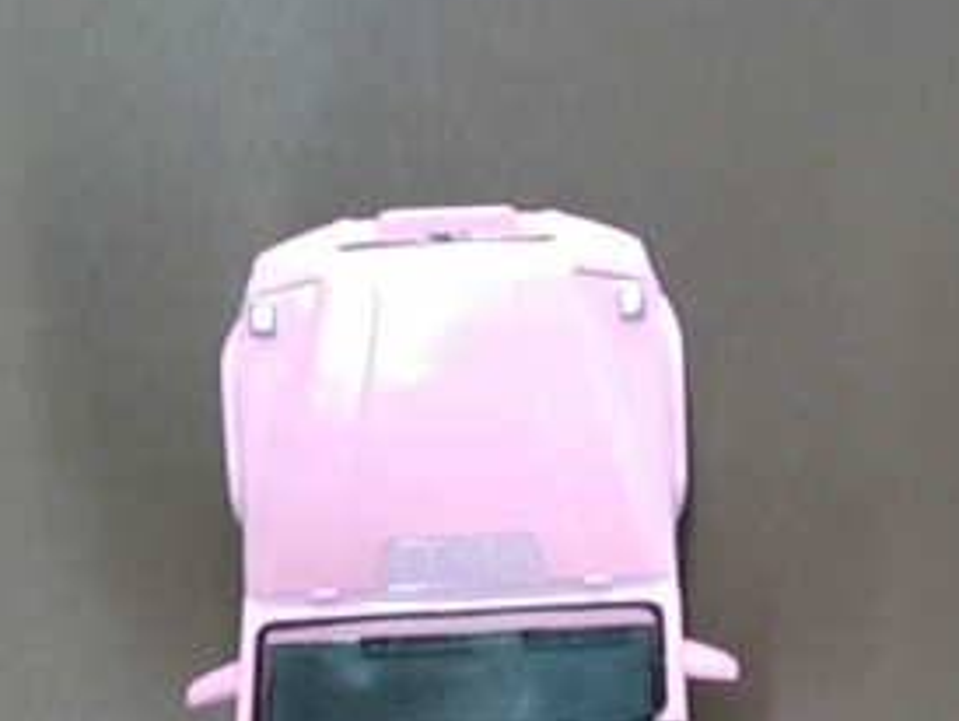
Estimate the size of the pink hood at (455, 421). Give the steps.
True size ≈ 5.1 cm
Opposite edges: (224, 416), (682, 427)
Size in the image = sqrt((682 - 224)^2 + (427 - 416)^2) = 458 px
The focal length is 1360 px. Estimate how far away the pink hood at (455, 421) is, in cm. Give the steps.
Distance = focal length * true size / size in the image = 1360 * 5.1 / 458 = 15.1 cm
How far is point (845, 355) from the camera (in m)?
0.174
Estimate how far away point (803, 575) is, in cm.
17.7
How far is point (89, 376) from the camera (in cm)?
16.9
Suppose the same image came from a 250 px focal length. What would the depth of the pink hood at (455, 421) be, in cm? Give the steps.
Distance = focal length * true size / size in the image = 250 * 5.1 / 458 = 2.8 cm
